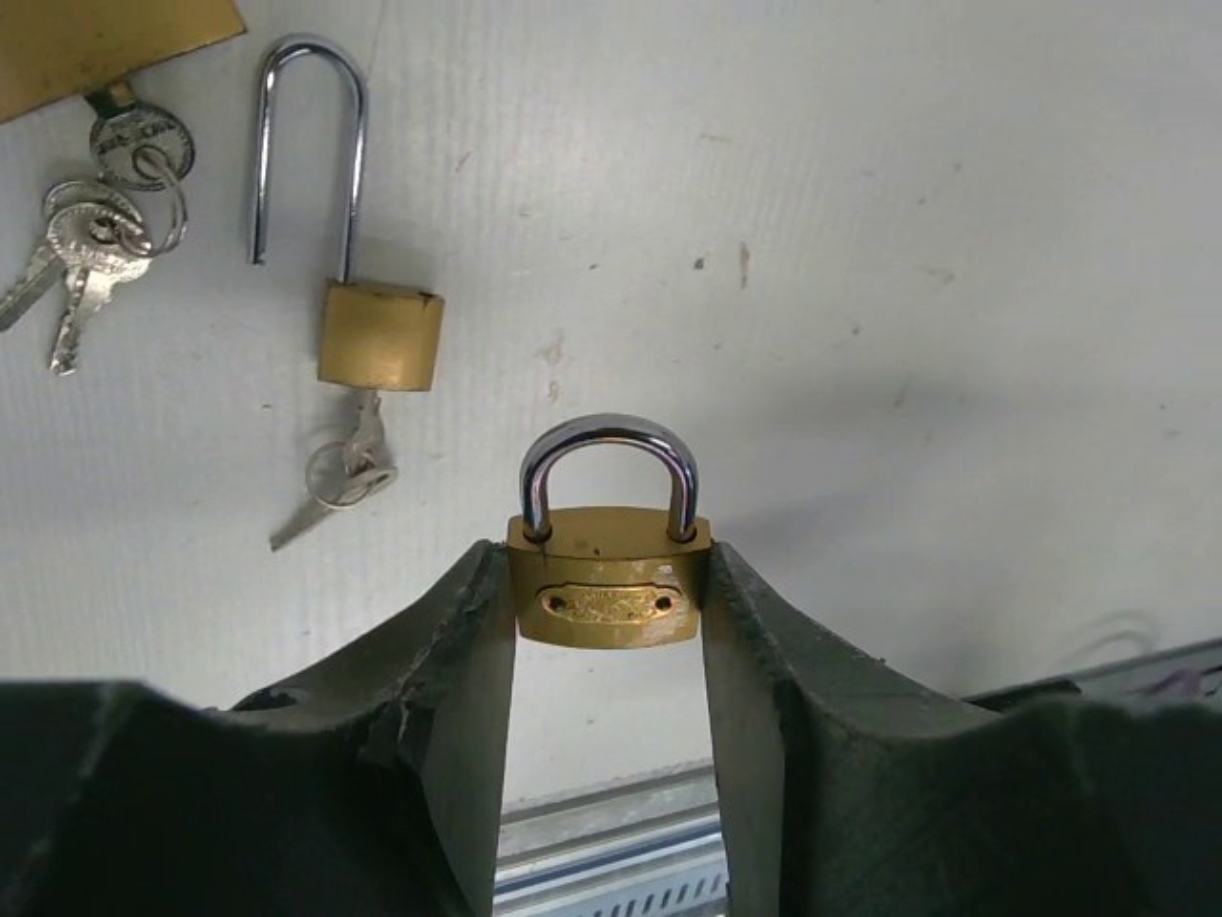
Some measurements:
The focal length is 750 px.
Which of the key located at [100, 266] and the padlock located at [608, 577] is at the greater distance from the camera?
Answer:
the key
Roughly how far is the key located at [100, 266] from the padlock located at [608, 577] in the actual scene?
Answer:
about 0.139m
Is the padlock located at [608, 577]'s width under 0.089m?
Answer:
yep
